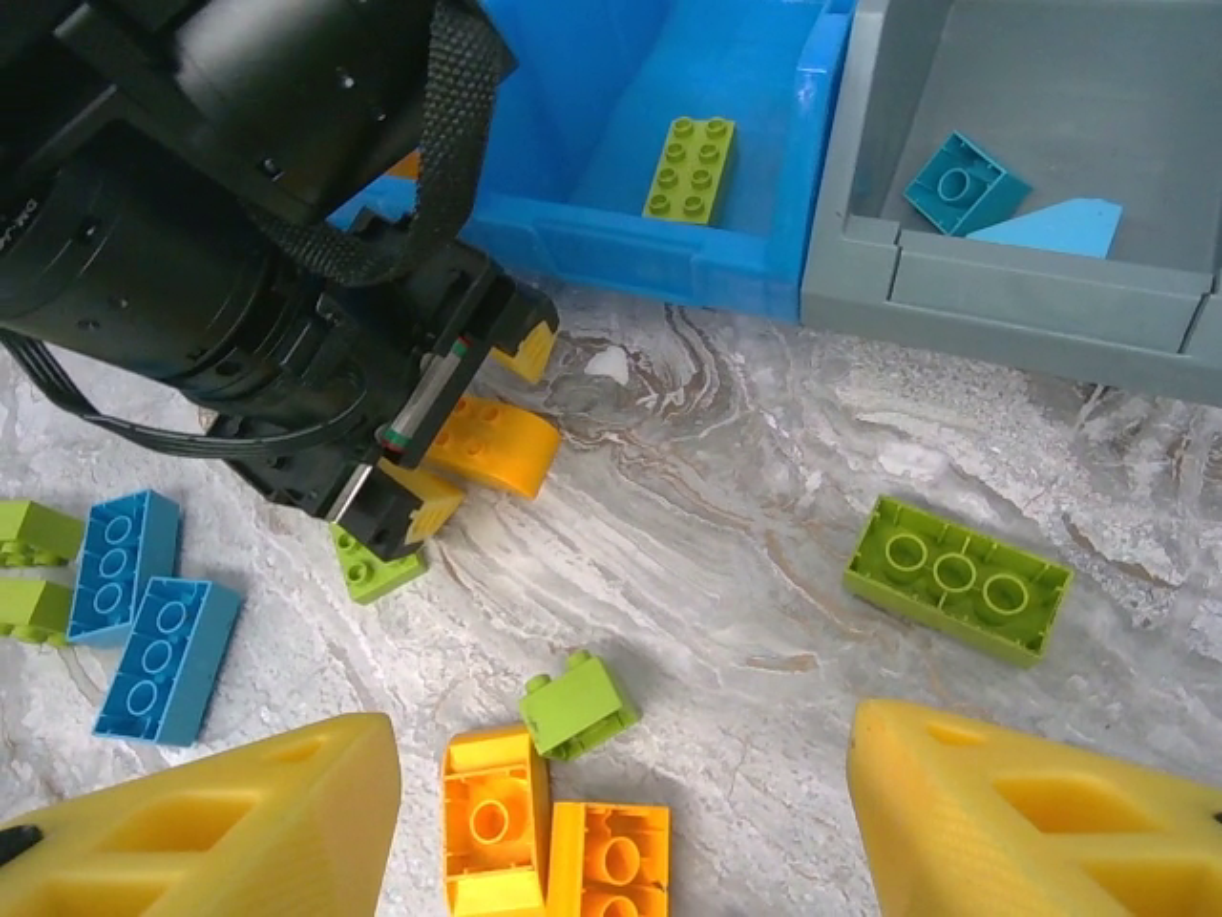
Which side of the image would the small green brick @ 583,703 move toward on its way to the teal brick @ 967,180, the left or the right?
Right
If the teal brick @ 967,180 were slid to the small green brick @ 583,703, which way would it move in the image, down or up?
Down
with the teal brick @ 967,180 as reference, is the longer green brick @ 955,575 up or down in the image
Down
